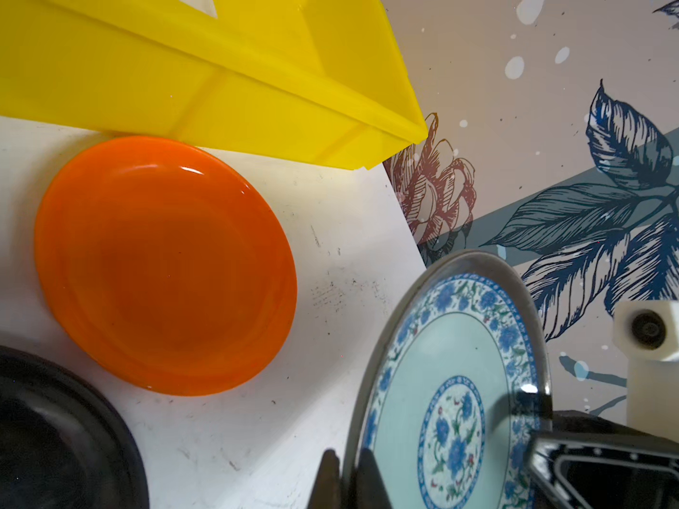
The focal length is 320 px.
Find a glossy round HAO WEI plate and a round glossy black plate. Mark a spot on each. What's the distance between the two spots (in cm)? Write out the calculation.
Glossy round HAO WEI plate: pixel (166, 270), depth ≈ 19.4 cm
Round glossy black plate: pixel (16, 479), depth ≈ 12.5 cm
Difference in the image plane ≈ 8.0 cm
Depth difference = 19.4 − 12.5 = 6.9 cm
Distance = √(difference in the image plane² + depth difference²) = √(8.0² + 6.9²) = 10.6 cm
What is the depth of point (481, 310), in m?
0.148
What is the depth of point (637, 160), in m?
0.379
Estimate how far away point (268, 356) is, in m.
0.220
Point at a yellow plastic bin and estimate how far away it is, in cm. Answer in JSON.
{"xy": [281, 78], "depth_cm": 19.2}
